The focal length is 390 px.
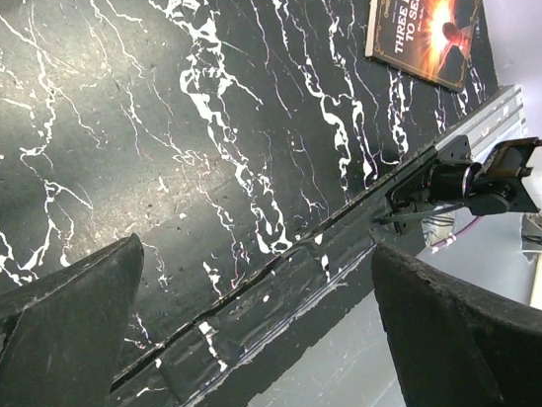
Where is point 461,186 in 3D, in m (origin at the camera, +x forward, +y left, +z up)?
(0.513, -0.250, 0.023)

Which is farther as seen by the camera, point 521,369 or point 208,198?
point 208,198

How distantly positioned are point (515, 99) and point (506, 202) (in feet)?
1.139

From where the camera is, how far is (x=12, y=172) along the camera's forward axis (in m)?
0.281

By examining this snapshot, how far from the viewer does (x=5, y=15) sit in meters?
0.267

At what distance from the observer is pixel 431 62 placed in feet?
1.768

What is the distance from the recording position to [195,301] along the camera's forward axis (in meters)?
0.380

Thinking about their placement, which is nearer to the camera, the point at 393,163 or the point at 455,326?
the point at 455,326

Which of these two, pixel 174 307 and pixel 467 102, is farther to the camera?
pixel 467 102

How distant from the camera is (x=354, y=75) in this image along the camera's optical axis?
0.471 meters

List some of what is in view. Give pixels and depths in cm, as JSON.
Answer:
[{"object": "book", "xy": [425, 18], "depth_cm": 51.9}]

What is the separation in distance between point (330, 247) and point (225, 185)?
168 millimetres

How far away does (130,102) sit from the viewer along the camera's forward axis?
1.064 ft

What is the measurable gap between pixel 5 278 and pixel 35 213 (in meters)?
0.052

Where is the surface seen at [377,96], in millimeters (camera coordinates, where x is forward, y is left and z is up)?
(497, -137, 138)

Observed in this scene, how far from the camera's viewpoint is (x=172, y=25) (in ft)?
1.107

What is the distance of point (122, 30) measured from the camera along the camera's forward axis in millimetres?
314

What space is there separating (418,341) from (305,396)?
0.425 metres
